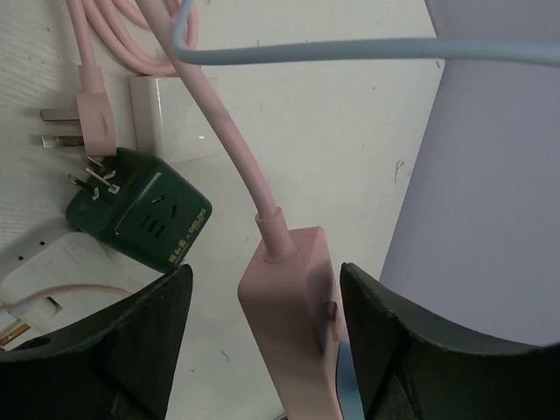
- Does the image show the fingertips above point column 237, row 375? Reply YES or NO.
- YES
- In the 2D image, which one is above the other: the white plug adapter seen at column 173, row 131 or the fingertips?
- The white plug adapter seen at column 173, row 131
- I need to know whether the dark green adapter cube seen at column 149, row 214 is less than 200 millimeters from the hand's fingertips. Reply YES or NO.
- YES
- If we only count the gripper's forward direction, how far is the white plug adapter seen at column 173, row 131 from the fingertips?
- 109 millimeters
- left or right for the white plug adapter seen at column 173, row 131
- Left
